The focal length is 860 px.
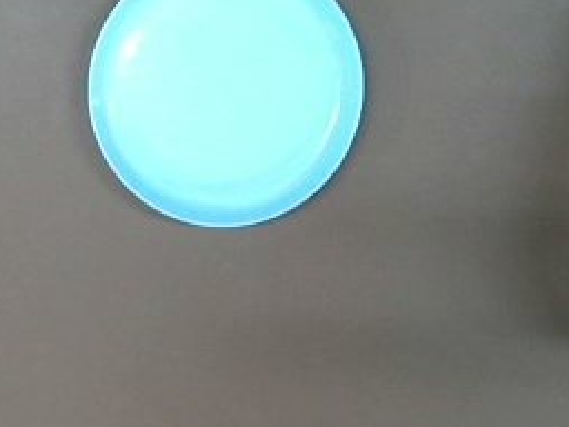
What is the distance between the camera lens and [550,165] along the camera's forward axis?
0.640m

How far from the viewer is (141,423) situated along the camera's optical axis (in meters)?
0.635

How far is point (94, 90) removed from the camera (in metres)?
0.580

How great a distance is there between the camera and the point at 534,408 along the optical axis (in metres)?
0.664

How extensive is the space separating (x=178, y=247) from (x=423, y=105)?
0.197 meters

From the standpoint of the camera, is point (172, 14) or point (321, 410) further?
point (321, 410)

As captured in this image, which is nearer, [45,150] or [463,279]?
[45,150]

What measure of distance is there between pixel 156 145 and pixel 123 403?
195mm

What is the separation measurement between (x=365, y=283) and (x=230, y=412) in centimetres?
13.8

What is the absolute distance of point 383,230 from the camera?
634mm

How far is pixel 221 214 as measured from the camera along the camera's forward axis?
60.6 centimetres

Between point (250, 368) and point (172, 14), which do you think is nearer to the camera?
point (172, 14)

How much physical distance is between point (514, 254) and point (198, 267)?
0.224 meters

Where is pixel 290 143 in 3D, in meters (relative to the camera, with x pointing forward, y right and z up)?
(0.610, 0.002, 0.048)

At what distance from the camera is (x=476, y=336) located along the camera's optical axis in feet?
2.139

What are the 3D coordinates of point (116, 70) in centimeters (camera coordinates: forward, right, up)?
(58.8, -11.5, 9.9)

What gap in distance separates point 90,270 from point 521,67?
0.331 meters

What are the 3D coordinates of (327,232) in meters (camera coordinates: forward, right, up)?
(0.630, 0.029, -0.014)

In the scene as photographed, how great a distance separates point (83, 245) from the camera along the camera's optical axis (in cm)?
61.2

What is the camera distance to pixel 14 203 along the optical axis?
0.602 m

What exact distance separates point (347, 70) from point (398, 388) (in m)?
0.234
